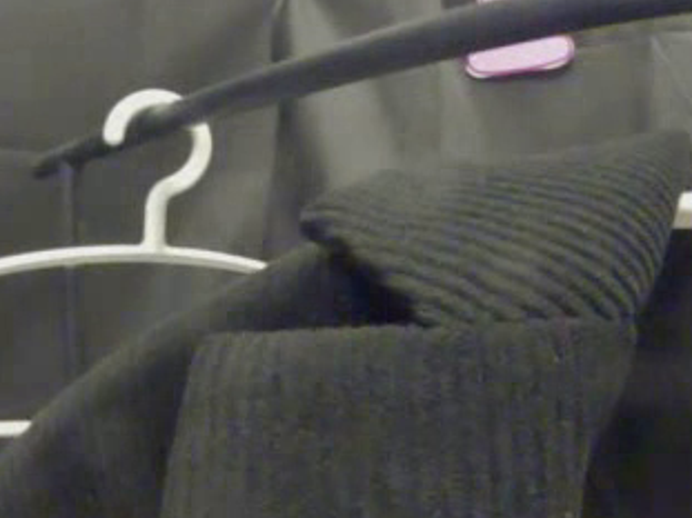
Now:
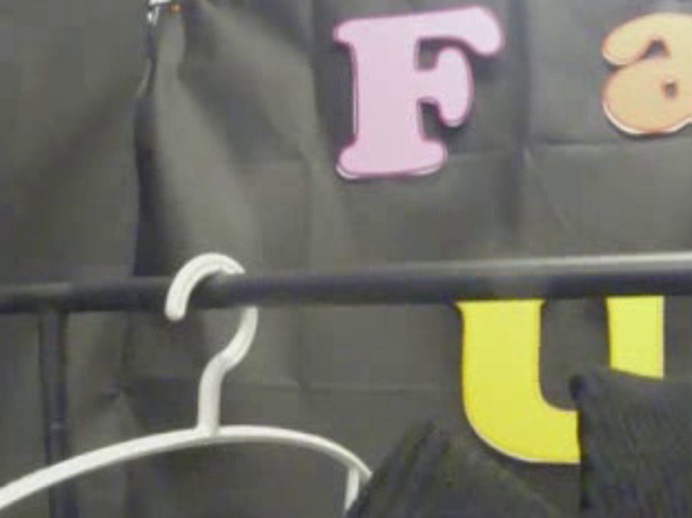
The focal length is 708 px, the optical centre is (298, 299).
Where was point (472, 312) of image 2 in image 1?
hidden
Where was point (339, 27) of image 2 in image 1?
out of view
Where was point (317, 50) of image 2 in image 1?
out of view
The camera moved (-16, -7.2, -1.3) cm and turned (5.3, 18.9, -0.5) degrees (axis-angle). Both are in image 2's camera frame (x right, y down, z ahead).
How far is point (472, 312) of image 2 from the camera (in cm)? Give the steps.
Match in image 1: hidden, so can't triangulate
Depth by eye: about 101.7 cm
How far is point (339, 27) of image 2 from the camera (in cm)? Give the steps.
Match in image 1: out of view, so can't triangulate
Depth by eye: about 121.8 cm
